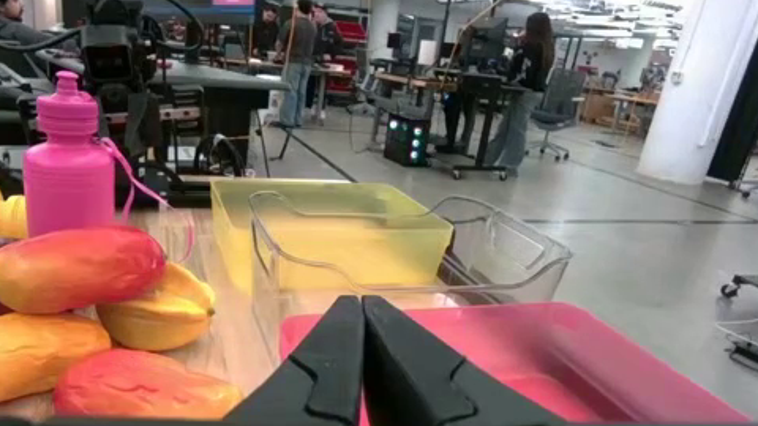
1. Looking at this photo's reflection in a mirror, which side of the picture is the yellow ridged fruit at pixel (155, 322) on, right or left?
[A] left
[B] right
B
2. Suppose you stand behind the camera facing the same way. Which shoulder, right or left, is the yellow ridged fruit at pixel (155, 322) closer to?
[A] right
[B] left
B
